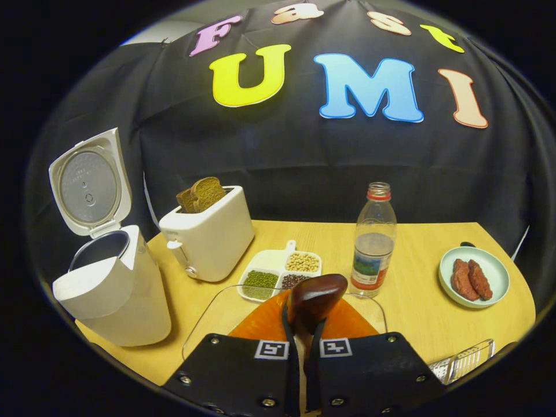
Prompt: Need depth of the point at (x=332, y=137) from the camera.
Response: about 53.1cm

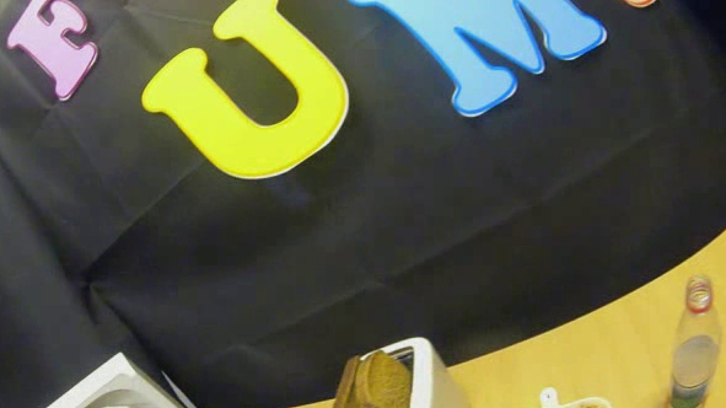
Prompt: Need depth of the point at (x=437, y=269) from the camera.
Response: about 67.1cm

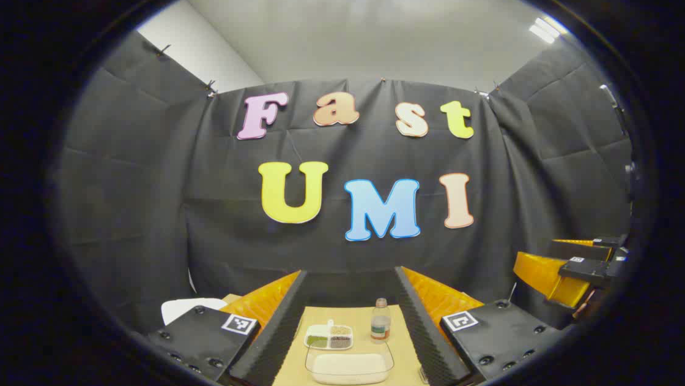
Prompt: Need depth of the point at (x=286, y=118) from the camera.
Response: about 98.0cm

